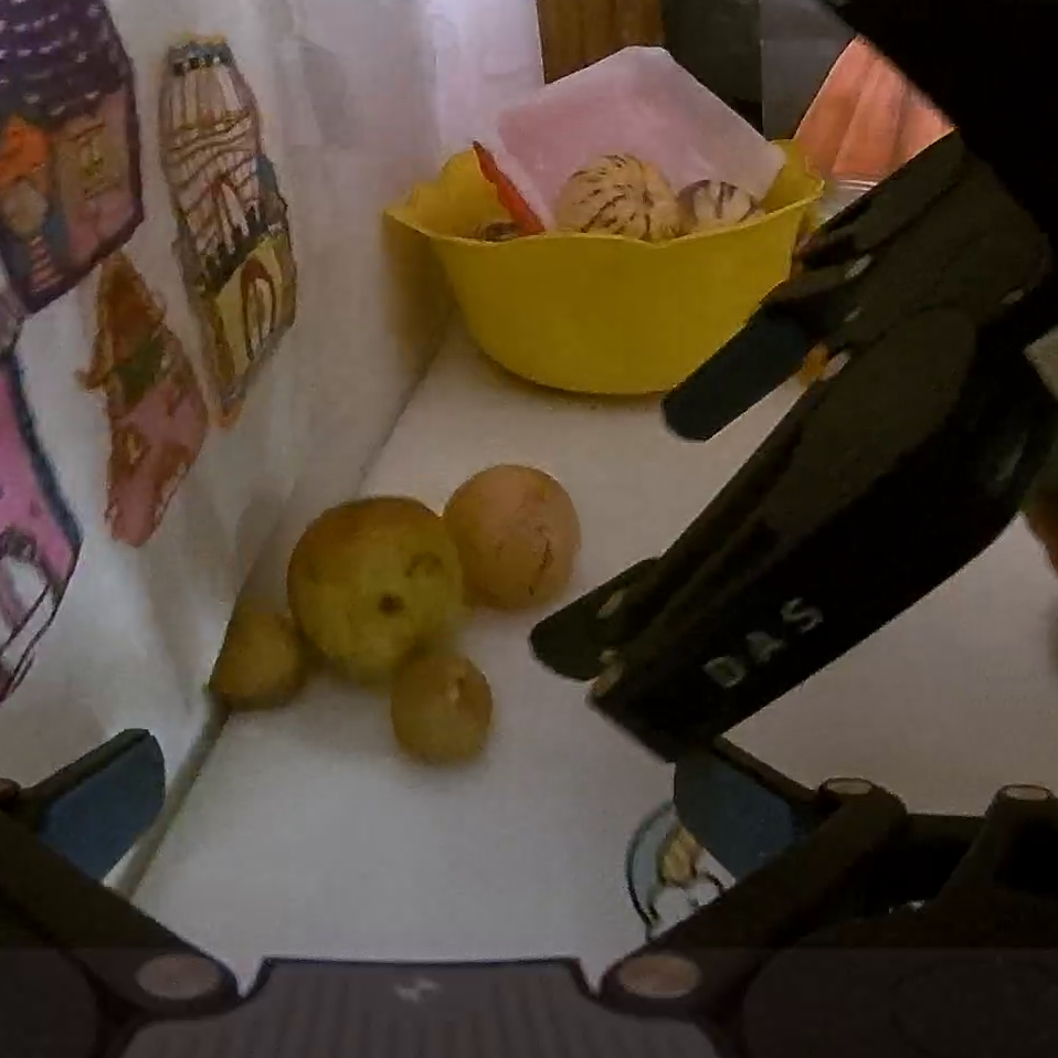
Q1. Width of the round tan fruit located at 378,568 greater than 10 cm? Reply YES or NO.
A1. NO

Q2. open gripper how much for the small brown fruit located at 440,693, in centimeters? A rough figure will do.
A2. The small brown fruit located at 440,693 is roughly 3 cm across.

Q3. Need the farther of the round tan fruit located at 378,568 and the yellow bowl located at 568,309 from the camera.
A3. Of the round tan fruit located at 378,568 and the yellow bowl located at 568,309, the more remote from the camera is the yellow bowl.

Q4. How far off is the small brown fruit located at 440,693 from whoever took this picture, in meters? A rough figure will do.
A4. Looking through the camera, the small brown fruit located at 440,693 is about 0.21 m away.

